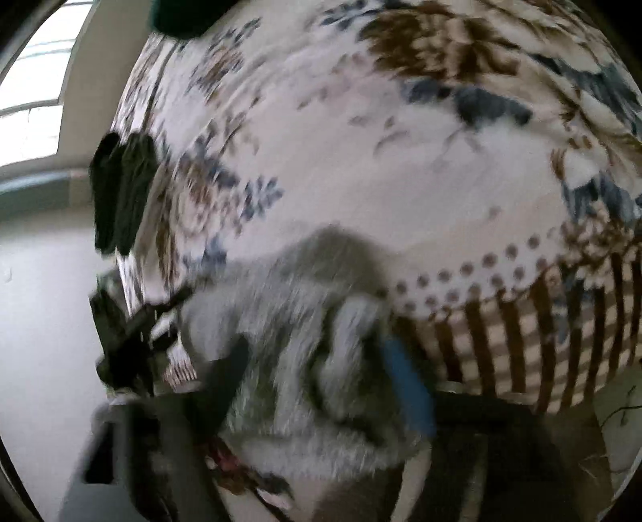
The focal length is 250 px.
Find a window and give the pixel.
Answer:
[36,80]

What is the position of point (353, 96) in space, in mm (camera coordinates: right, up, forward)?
(34, 174, 200)

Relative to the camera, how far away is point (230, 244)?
1.079 feet

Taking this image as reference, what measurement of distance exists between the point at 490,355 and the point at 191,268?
0.45m

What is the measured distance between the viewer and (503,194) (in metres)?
0.15

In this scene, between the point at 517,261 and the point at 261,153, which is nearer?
the point at 517,261

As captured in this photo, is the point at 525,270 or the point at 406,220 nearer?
the point at 525,270

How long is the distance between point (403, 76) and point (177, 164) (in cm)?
41.4

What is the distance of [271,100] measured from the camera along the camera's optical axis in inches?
10.00

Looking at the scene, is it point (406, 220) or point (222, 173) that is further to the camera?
point (222, 173)

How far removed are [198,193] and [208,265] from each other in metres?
0.12

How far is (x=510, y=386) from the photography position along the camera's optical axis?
0.16 meters

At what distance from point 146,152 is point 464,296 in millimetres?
677

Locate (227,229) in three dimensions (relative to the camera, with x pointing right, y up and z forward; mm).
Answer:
(-129, 59, 328)

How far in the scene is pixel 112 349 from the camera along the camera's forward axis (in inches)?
7.99

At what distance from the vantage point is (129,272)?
2.110ft

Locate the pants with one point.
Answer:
(296, 321)

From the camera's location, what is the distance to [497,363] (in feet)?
0.53

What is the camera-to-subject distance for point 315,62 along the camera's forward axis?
212mm
